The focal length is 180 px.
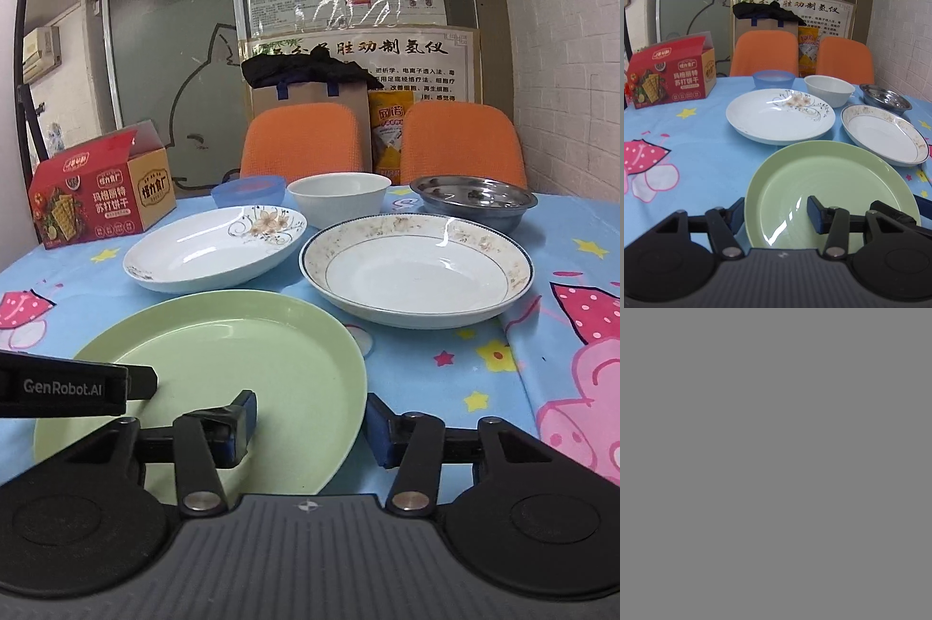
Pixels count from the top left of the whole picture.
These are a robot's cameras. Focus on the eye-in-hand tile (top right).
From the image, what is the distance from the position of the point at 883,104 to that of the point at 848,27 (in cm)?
120.2

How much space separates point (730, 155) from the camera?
0.233m

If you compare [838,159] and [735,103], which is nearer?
[838,159]

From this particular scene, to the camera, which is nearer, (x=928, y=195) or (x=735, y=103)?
(x=928, y=195)

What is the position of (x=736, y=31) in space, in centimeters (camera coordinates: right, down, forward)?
(-28.7, -83.1, 96.6)

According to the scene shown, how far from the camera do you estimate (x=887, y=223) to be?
0.257 feet

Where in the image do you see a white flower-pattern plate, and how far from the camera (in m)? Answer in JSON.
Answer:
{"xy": [779, 116], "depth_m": 0.314}

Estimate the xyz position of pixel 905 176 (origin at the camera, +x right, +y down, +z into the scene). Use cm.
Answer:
(19.1, 3.3, 21.2)

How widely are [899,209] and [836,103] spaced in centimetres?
25.0

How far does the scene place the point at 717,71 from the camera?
135.4cm

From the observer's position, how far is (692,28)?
3.507 feet

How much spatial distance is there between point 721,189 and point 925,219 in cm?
25.7

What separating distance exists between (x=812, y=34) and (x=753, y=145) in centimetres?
123.2

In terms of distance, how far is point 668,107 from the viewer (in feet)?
1.154

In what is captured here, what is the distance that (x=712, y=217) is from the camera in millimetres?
88

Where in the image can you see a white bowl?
(828, 90)

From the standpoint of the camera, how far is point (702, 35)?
343 mm

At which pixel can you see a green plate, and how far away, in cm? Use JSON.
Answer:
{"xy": [830, 189], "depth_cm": 17.5}

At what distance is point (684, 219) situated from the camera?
8.2cm

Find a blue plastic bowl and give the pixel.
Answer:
(773, 79)

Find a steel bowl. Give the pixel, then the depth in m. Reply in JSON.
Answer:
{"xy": [885, 98], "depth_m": 0.384}

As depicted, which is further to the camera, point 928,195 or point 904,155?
point 904,155

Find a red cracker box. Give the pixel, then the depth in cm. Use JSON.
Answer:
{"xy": [669, 75], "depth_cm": 32.5}
